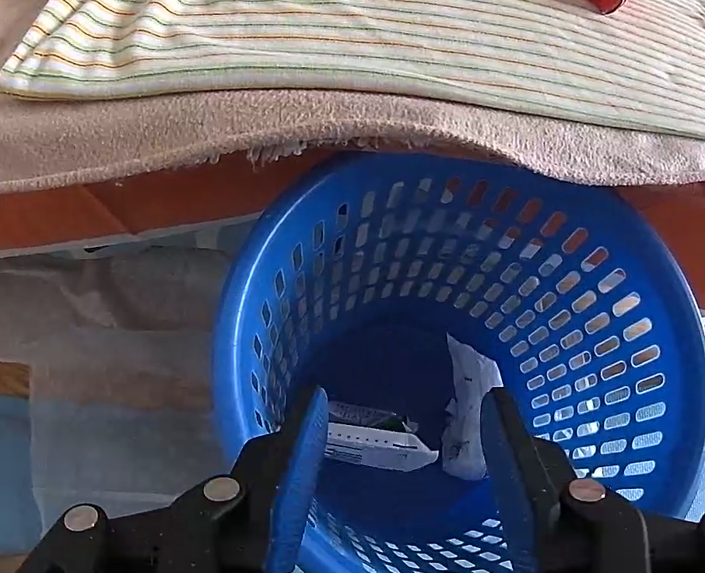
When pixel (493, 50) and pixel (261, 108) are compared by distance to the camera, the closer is pixel (261, 108).
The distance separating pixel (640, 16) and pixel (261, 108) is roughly 0.25m.
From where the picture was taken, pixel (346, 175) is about 0.23m away.
